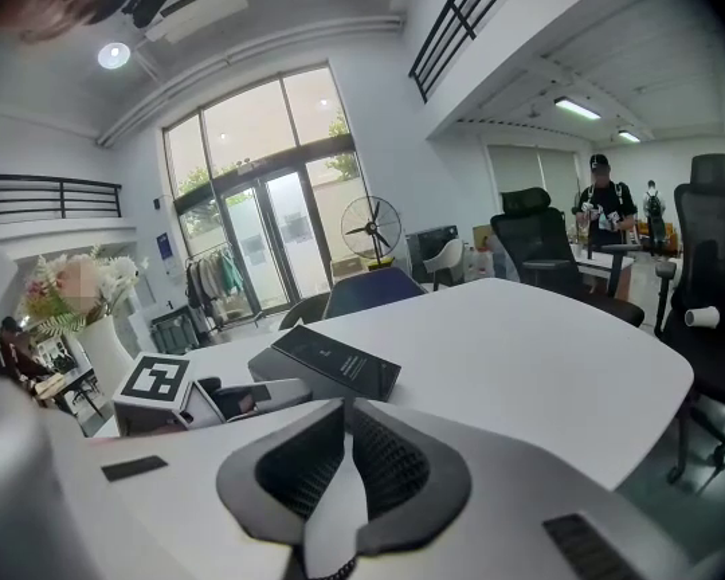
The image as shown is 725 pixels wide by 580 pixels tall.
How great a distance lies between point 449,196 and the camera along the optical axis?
3.135 m

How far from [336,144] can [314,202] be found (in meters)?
1.060

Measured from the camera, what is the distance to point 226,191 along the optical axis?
9.944 ft

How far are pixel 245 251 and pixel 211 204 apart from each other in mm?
1108

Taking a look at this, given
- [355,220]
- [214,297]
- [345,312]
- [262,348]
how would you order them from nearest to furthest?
1. [262,348]
2. [345,312]
3. [355,220]
4. [214,297]

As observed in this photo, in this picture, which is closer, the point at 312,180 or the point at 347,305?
the point at 347,305

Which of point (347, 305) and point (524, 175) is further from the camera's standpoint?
point (524, 175)

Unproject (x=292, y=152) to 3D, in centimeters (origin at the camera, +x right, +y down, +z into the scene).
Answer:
(-115.6, -234.4, 298.3)

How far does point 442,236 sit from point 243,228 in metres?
3.273

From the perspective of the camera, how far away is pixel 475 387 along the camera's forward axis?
0.233 m

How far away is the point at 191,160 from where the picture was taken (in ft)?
8.983

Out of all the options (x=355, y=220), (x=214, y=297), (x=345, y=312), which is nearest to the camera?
(x=345, y=312)

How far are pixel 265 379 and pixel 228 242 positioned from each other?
3.805 m

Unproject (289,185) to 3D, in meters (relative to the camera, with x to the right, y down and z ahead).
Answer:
(-1.228, -1.797, 3.168)

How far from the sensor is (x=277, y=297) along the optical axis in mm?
3609

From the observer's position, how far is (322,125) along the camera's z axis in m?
2.950

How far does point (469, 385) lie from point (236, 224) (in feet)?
13.290

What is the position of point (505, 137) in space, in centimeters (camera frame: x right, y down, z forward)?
(271.6, -290.2, 293.7)

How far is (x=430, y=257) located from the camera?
2.633m

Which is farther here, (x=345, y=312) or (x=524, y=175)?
(x=524, y=175)

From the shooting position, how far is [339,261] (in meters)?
3.076

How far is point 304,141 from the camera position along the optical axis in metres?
2.983

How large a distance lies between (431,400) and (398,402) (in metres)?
0.044
